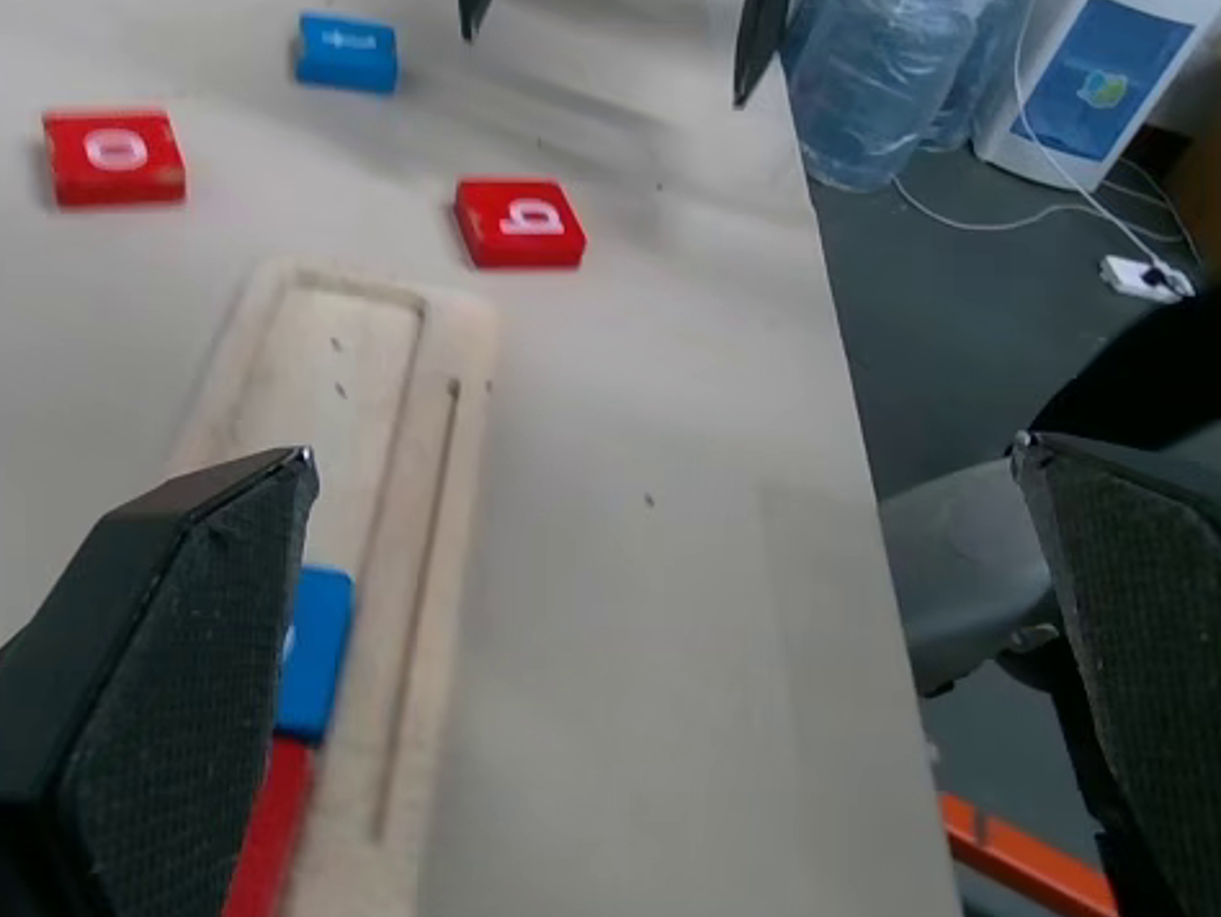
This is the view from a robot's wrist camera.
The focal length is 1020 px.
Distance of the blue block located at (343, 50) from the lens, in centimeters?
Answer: 31.6 cm
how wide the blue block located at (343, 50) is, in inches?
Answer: 1.3 in
